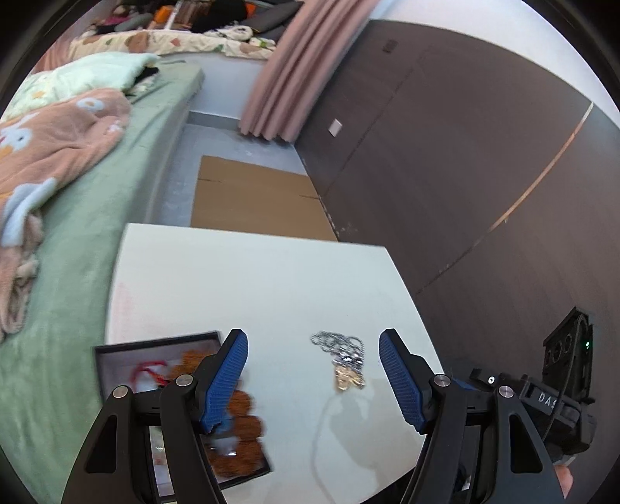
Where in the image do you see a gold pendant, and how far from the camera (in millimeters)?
(345, 377), 254 millimeters

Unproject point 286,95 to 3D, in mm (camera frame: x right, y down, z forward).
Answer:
(-160, -1071, 1178)

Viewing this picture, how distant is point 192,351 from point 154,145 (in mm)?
459

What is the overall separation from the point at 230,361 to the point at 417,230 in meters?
0.808

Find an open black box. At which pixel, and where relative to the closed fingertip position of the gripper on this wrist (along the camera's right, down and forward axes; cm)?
(116, 351), offset (-13.9, 2.3, -1.1)

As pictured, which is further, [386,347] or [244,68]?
[244,68]

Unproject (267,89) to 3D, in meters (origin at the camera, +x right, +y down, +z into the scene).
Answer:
(-0.268, -1.070, 1.109)

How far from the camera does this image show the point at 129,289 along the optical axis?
19.3 cm

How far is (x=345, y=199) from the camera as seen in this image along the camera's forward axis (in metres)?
1.113

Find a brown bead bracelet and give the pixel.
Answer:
[240, 422]

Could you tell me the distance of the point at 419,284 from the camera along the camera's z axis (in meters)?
0.755

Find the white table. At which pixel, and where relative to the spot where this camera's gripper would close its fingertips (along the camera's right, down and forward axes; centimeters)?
(252,291), offset (-6.8, -0.9, 13.8)

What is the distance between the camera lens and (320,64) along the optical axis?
106.8 cm

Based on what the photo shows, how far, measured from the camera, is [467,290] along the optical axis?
1.970ft

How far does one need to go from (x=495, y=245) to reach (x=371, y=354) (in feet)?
1.737

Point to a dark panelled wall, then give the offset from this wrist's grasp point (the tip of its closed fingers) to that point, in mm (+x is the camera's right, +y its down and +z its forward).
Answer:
(465, 174), offset (485, -334, 468)

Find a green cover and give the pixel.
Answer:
(78, 252)

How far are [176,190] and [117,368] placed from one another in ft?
3.133

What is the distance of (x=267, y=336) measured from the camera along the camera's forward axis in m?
0.245

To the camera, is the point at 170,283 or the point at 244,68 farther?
the point at 244,68

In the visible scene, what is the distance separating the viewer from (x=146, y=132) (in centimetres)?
36.2

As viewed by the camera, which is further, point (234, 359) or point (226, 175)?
point (226, 175)

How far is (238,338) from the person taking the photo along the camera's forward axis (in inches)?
4.13
